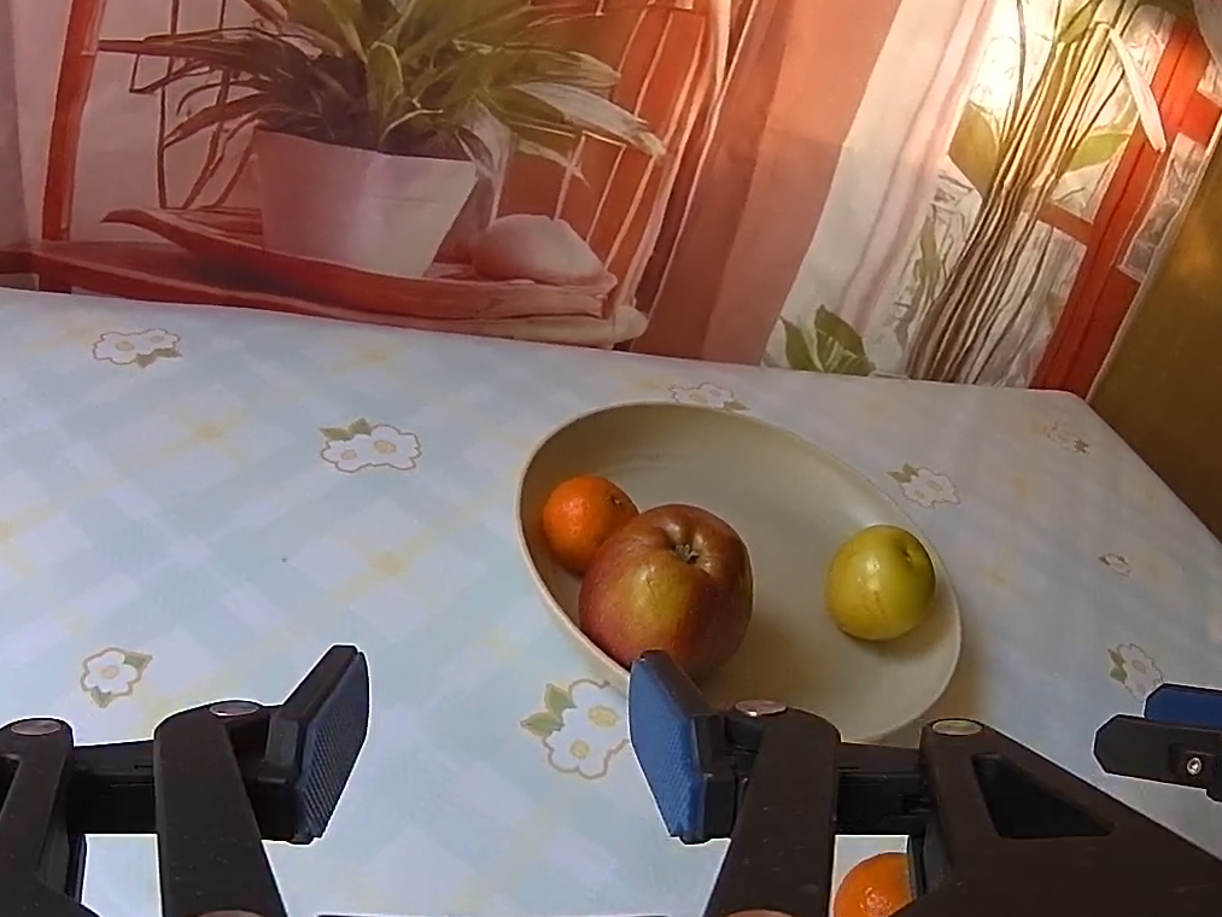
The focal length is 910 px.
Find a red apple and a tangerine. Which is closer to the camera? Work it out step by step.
Red apple: at (668, 583), depth ≈ 28.1 cm
Tangerine: at (582, 512), depth ≈ 33.9 cm
Depths: 28.1 < 33.9
Closer: red apple
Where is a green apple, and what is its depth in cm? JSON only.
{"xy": [883, 566], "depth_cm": 33.1}
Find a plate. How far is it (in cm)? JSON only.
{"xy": [796, 501], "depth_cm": 41.2}
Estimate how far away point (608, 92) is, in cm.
52.8
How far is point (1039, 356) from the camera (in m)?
0.712
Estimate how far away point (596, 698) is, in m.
0.311
